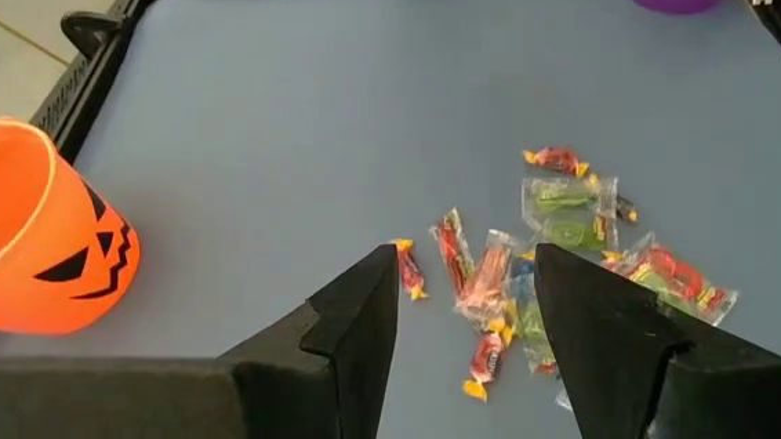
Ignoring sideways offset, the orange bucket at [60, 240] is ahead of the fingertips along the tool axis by 0.18 m.
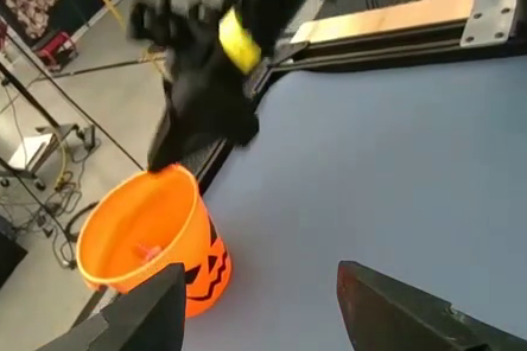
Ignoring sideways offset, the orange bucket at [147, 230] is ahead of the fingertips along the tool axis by 0.34 m.
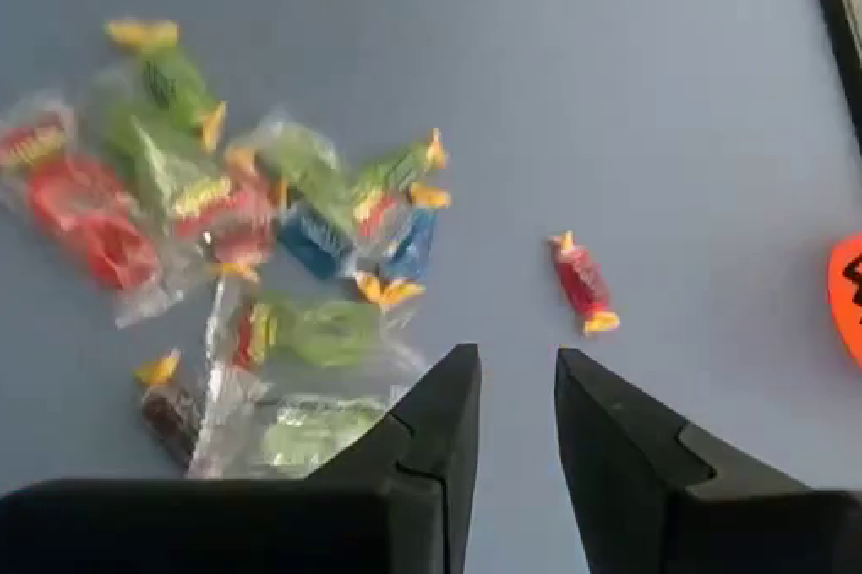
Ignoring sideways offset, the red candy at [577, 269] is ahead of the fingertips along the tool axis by 0.15 m.
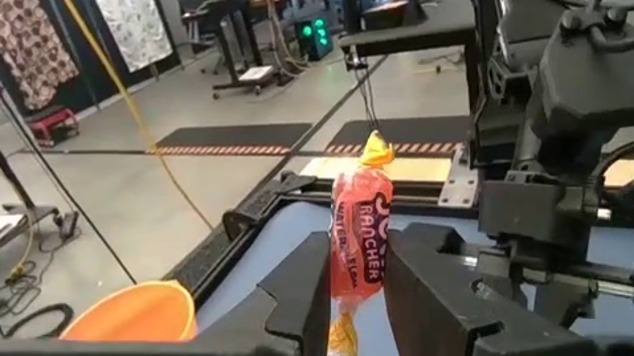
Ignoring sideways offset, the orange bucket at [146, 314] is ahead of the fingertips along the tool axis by 0.31 m.
